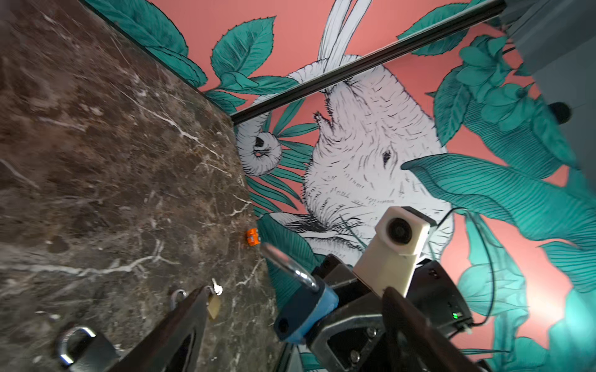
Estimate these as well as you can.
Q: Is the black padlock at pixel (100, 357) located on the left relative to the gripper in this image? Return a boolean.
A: true
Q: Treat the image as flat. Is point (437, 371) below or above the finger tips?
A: Below.
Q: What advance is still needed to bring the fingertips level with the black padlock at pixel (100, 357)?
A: Approximately 52 mm.
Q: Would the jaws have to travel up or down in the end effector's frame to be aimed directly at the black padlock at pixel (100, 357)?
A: Down.
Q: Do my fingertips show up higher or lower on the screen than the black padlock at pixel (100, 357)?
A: Higher.
